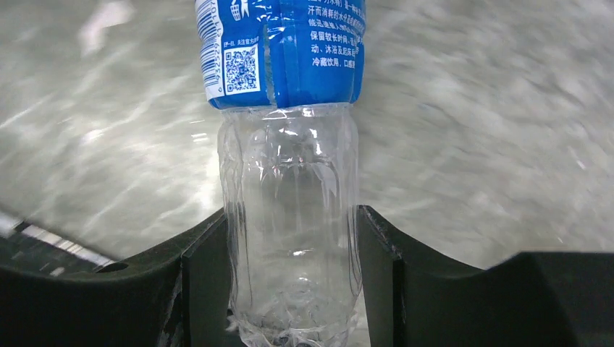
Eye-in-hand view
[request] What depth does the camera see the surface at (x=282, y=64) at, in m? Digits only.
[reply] 0.102
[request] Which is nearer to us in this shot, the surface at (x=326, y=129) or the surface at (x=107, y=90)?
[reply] surface at (x=326, y=129)
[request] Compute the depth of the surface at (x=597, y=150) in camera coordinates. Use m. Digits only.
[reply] 0.177
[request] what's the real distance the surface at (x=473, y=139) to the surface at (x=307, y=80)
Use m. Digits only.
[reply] 0.117
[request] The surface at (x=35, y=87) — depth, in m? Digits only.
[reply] 0.167
